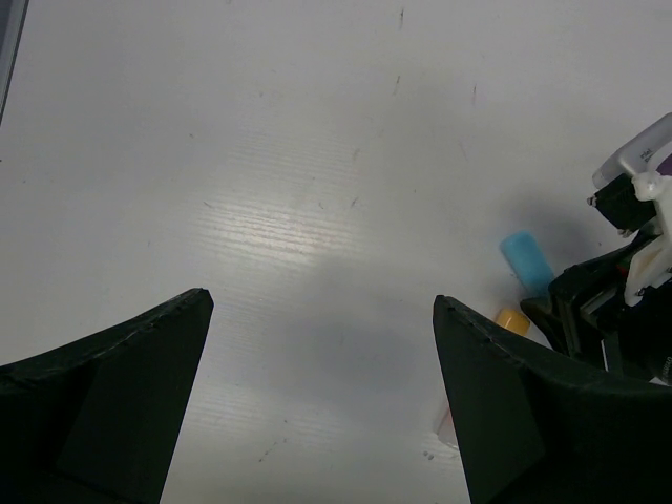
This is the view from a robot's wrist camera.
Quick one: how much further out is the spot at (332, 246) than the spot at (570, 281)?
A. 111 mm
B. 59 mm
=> A
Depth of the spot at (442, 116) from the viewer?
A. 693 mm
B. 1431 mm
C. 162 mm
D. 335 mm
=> D
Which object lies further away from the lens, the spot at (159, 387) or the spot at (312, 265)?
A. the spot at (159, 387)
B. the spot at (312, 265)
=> B
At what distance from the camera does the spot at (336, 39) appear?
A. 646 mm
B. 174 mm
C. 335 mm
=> C
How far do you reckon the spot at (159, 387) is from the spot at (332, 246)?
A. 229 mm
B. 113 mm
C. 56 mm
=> A
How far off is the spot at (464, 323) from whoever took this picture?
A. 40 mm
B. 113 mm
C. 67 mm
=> B
